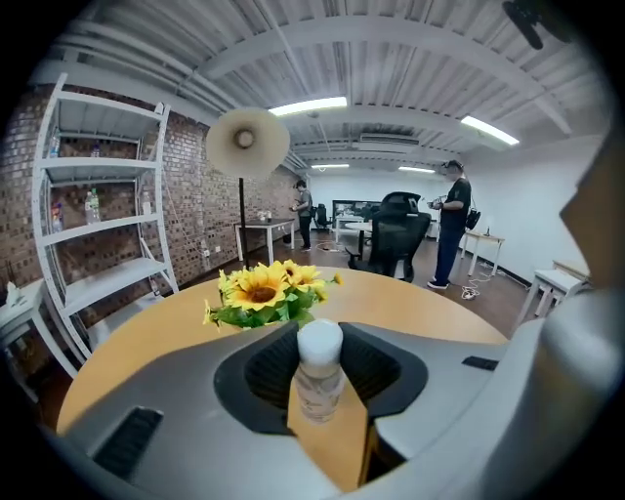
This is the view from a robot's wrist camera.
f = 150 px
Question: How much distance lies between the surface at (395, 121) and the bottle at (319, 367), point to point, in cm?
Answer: Around 335.3 cm.

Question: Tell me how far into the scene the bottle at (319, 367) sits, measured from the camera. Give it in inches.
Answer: Around 3.4 in.

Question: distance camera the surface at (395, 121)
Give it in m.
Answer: Around 2.010 m.

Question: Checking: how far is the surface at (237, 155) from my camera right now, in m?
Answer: Around 0.249 m.

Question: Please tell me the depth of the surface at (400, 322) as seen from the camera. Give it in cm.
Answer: Around 31.6 cm.

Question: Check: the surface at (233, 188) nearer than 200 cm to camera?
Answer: Nope.

